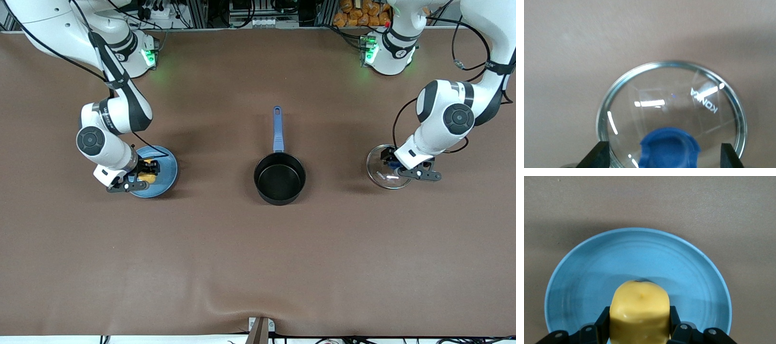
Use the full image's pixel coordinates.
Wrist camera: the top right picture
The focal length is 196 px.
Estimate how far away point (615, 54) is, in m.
0.213
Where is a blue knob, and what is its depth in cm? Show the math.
Pixel: (668, 155)
Opposite edges: (641, 153), (697, 161)
Span in the image = √((697 - 641)² + (161 - 153)²) = 57 px
Actual span ≈ 5.2 cm
Depth = focal length · actual span / span in the image = 196 · 5.2 / 57 = 17.9 cm
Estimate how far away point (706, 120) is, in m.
0.226
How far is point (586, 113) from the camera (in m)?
0.228
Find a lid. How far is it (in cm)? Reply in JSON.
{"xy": [671, 104], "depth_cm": 22.3}
